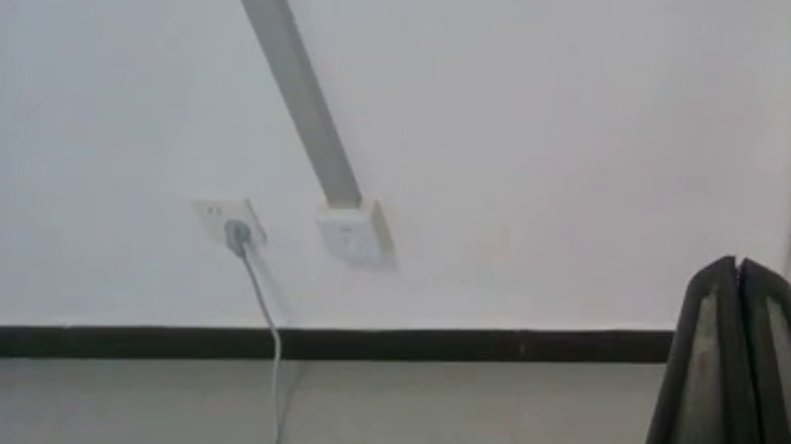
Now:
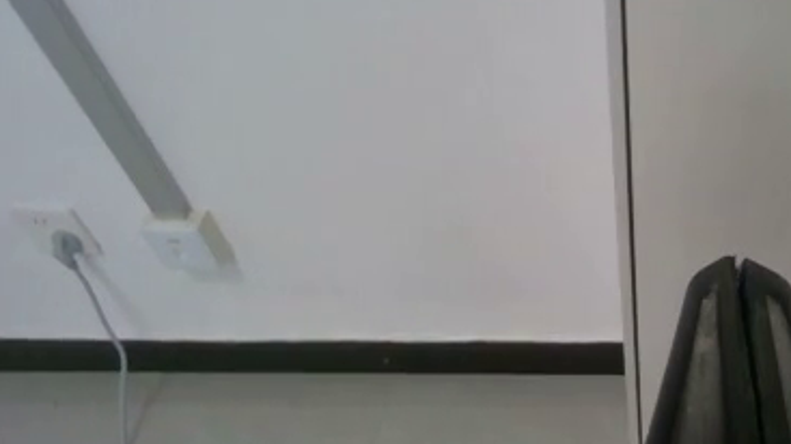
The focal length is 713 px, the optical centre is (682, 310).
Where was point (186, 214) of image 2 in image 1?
[358, 203]
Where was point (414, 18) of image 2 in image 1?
[622, 10]
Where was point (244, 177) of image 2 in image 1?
[423, 168]
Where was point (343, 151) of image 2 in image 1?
[525, 142]
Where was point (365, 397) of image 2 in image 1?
[506, 385]
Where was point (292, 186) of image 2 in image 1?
[468, 176]
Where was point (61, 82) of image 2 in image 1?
[266, 76]
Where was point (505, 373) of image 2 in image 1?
[640, 362]
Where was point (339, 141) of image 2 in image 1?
[523, 131]
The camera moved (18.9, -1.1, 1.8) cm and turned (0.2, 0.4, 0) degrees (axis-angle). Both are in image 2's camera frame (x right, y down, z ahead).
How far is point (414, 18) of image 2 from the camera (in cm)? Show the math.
Match in image 1: (622, 10)
Lens distortion: small
Without the rotation = (622, 10) rotated by (-0.2, -0.4, 0) degrees = (617, 13)
Disparity in x = 617 - 414 = 203 px
Pixels from centre = 617 - 682 = -65 px
Depth = (focal length * move right - pixels from centre * move ahead) / disparity = (713 * 18.9 - (-65) * 1.8) / 203 = (13475.7 - (-117)) / 203 = 13592.7 / 203 = 67.0 cm
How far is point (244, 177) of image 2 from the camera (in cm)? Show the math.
Match in image 1: (423, 168)
Lens distortion: small
Without the rotation = (423, 168) rotated by (-0.2, -0.4, 0) degrees = (418, 170)
Disparity in x = 418 - 244 = 174 px
Pixels from centre = 418 - 682 = -264 px
Depth = (focal length * move right - pixels from centre * move ahead) / disparity = (713 * 18.9 - (-264) * 1.8) / 174 = (13475.7 - (-475.2)) / 174 = 13950.9 / 174 = 80.2 cm
